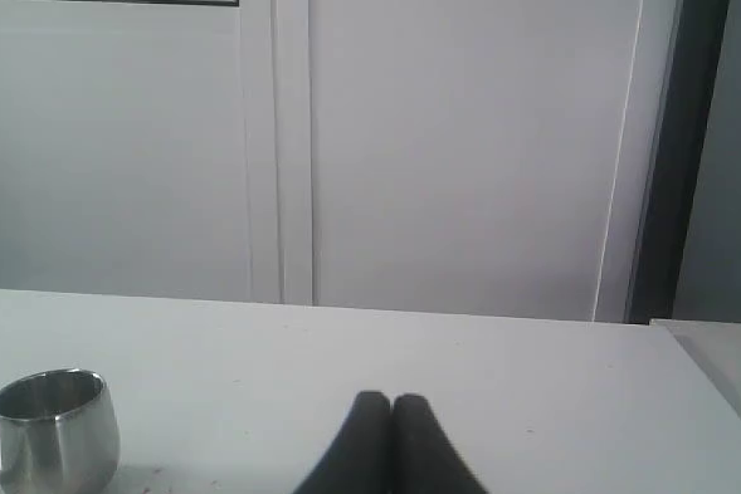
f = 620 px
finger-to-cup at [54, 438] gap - 13.7 inches
